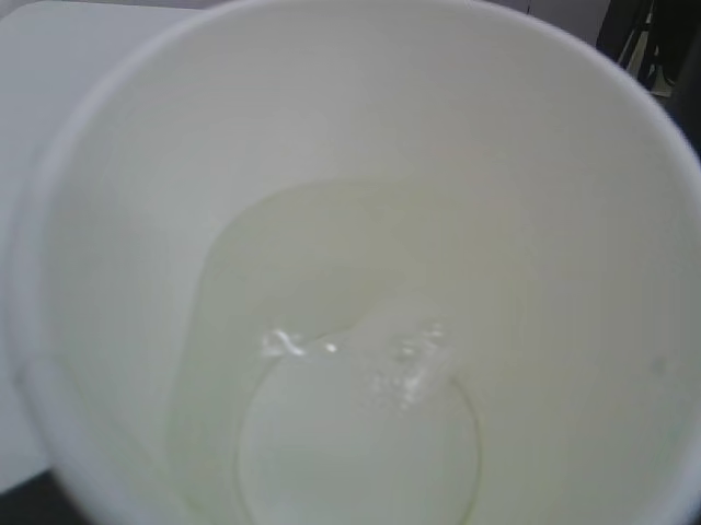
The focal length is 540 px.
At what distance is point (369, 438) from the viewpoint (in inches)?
8.69

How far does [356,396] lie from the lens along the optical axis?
173 millimetres
